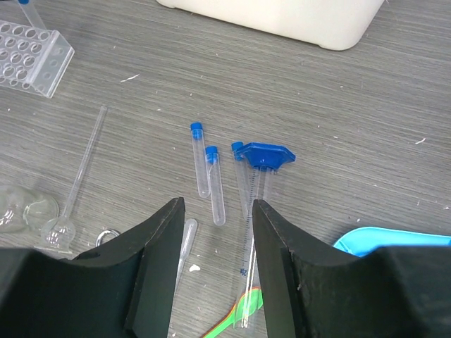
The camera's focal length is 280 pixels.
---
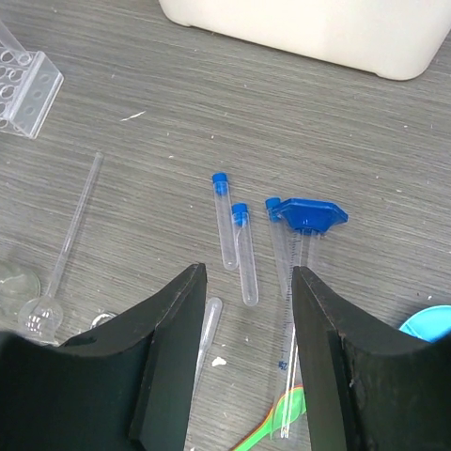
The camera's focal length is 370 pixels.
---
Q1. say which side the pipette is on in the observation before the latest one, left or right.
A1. left

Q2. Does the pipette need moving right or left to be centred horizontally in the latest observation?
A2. right

